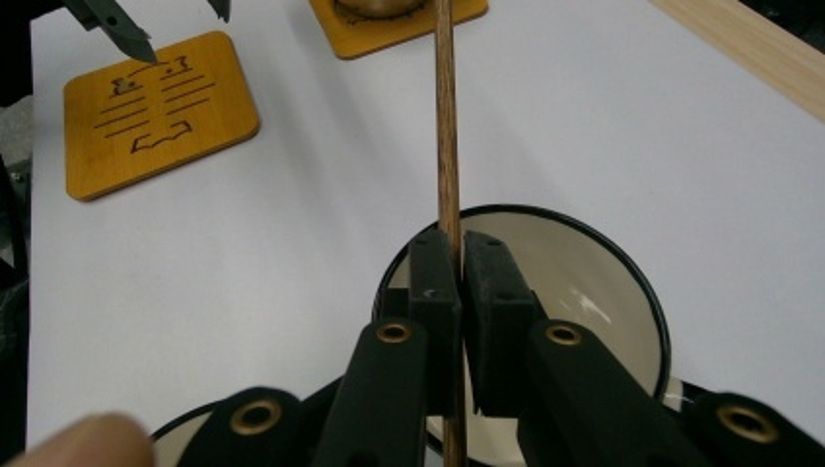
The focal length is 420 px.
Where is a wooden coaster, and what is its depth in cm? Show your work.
Location: (158, 113)
Edge pixels: (66, 144), (244, 81)
Span in the image = sqrt((244 - 66)^2 + (144 - 81)^2) = 189 px
Real span: about 14.2 cm
Depth = focal length * real span / span in the image = 420 * 14.2 / 189 = 31.6 cm
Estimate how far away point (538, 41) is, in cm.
34.0
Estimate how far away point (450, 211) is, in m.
0.101
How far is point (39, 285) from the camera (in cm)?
26.7
